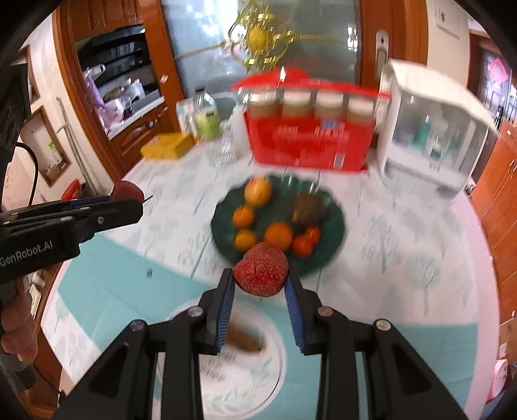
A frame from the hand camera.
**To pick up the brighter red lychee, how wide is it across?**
3.0 centimetres

